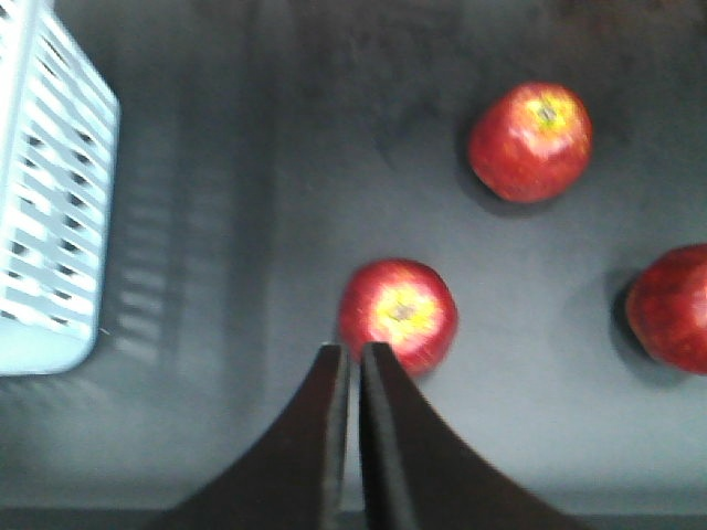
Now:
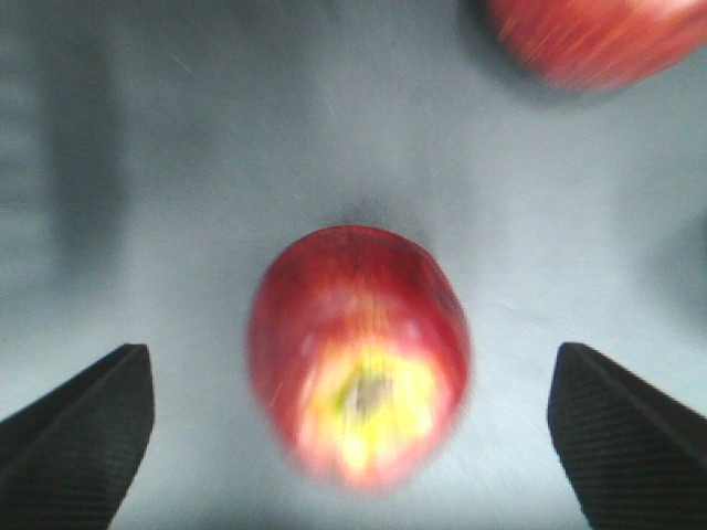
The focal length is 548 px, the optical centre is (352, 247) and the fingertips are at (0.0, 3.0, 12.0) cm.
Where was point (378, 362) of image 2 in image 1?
[408, 300]
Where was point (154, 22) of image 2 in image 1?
[298, 169]
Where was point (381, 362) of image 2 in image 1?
[410, 300]
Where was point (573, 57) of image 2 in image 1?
[506, 181]
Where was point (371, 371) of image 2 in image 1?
[404, 304]
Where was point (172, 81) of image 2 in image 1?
[305, 198]
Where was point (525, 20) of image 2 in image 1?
[483, 165]
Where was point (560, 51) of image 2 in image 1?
[500, 178]
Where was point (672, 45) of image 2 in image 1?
[551, 175]
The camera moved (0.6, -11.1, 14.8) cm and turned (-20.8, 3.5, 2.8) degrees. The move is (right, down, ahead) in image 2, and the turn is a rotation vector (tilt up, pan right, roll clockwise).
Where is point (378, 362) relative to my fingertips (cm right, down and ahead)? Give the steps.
In image 1: (408, 300)
Lens distortion: small
With the camera's turn undone = (408, 300) rotated by (20.8, -3.5, -2.8) degrees = (373, 95)
Disparity in y = 95 - 362 = -267 px
Pixels from centre = 95 - 247 = -152 px
Depth = (focal length * move down - pixels from centre * move ahead) / disparity = (548 * (-11.1) - (-152) * 14.8) / (-267) = (-6082.8 - (-2249.6)) / (-267) = -3833.2 / (-267) = 14.4 cm
Right of the camera = (x - centre x) * depth / focal length = (378 - 352) * 14.4 / 548 = 0.7 cm
Down from the camera = (y - centre y) * depth / focal length = (362 - 247) * 14.4 / 548 = 3.0 cm
Offset = (right, down, depth) - fingertips = (0.7, 3.0, 14.4) - (0.0, 3.0, 12.0) = (0.7, 0.0, 2.4) cm
Would closing now pinch that exact spot? no
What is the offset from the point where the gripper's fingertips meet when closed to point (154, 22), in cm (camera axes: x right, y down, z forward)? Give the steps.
In image 1: (298, 169)
Lens distortion: small
With the camera's turn undone = (298, 169) rotated by (20.8, -3.5, -2.8) degrees = (245, -53)
Disparity in x = 245 - 154 = 91 px
Pixels from centre = 245 - 352 = -107 px
Depth = (focal length * move right - pixels from centre * move ahead) / disparity = (548 * 0.6 - (-107) * 14.8) / 91 = (328.8 - (-1583.6)) / 91 = 1912.4 / 91 = 21.0 cm
Right of the camera = (x - centre x) * depth / focal length = (154 - 352) * 21.0 / 548 = -7.6 cm
Down from the camera = (y - centre y) * depth / focal length = (22 - 247) * 21.0 / 548 = -8.6 cm
Offset = (right, down, depth) - fingertips = (-7.6, -8.6, 21.0) - (0.0, 3.0, 12.0) = (-7.6, -11.6, 9.0) cm
Would closing now pinch that exact spot? no
